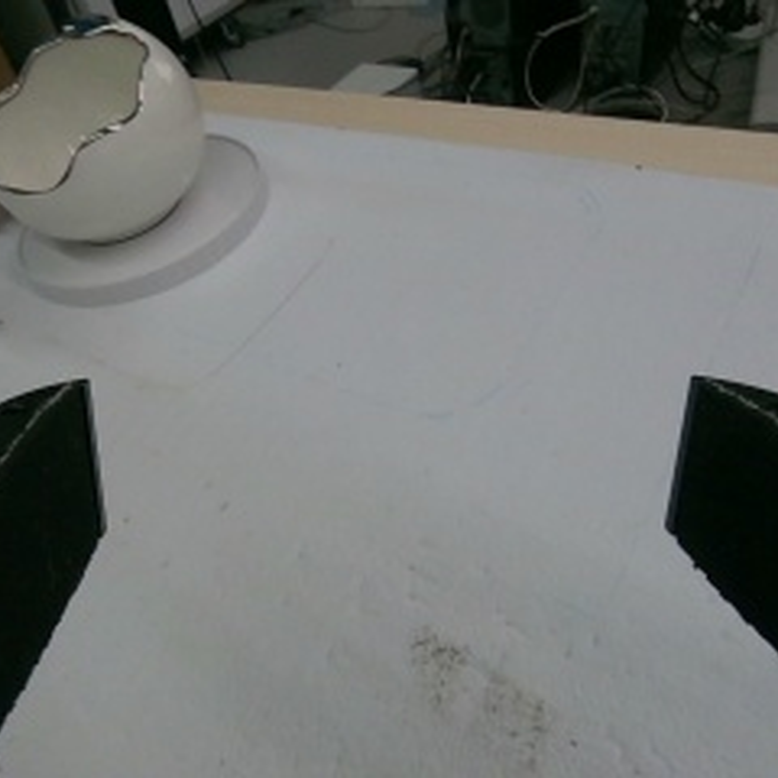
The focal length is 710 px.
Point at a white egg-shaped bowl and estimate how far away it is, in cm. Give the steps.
Pixel: (121, 163)
Edges: (16, 217), (174, 59)
Apparent span = √((174 - 16)² + (217 - 59)²) = 223 px
Actual span ≈ 12.5 cm
Depth = focal length × actual span / apparent span = 710 × 12.5 / 223 = 39.8 cm
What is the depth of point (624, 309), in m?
0.313
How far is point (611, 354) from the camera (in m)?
0.297
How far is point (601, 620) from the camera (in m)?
0.226
